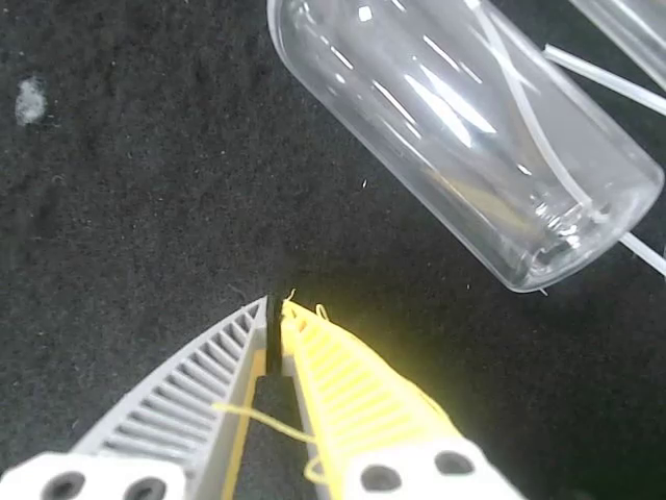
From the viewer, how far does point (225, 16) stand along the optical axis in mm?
143

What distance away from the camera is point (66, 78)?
0.472 feet

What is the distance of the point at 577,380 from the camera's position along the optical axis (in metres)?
0.130

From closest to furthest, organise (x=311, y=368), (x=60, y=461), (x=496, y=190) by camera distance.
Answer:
1. (x=60, y=461)
2. (x=311, y=368)
3. (x=496, y=190)

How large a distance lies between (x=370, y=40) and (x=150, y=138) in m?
0.070

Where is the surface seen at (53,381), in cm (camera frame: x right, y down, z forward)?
(-7.7, 4.0, 13.7)

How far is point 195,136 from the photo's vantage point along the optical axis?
14.0cm

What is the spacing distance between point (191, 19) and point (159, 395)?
0.110m

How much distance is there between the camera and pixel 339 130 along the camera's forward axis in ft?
0.452

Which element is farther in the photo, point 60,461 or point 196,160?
point 196,160

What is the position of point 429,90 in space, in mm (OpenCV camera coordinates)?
(30, -42, 129)

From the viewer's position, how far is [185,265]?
0.137m

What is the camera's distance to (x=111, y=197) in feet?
0.459

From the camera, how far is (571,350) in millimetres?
131

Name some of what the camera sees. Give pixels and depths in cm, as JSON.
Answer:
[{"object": "bottle", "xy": [458, 146], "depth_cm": 12.9}]

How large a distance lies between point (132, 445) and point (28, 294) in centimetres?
8.3

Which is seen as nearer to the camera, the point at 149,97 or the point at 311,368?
the point at 311,368

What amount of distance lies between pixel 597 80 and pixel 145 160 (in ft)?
0.433
